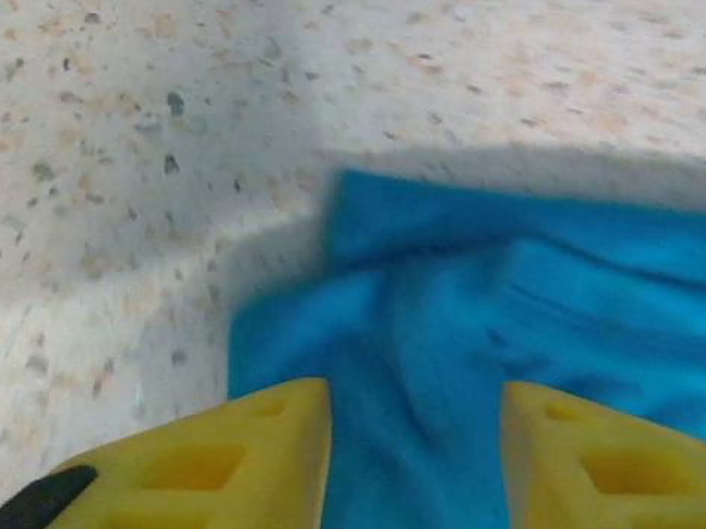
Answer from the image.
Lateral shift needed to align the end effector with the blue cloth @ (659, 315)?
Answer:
2.1 inches right
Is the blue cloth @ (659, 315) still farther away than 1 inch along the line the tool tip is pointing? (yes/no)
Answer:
yes
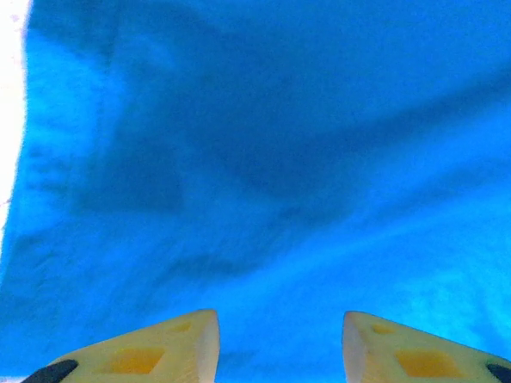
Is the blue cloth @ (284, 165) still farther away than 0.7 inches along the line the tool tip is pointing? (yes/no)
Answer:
yes
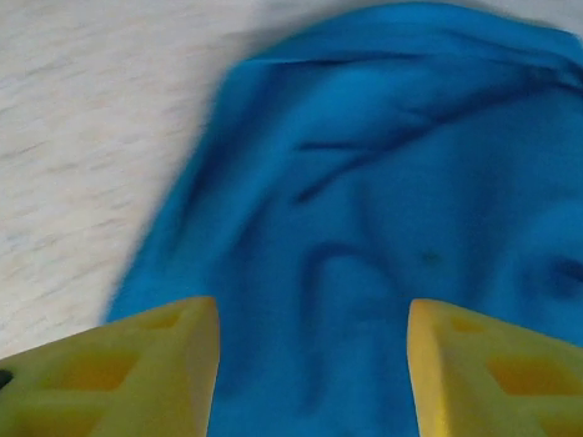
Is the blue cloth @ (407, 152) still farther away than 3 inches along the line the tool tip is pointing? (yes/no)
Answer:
yes
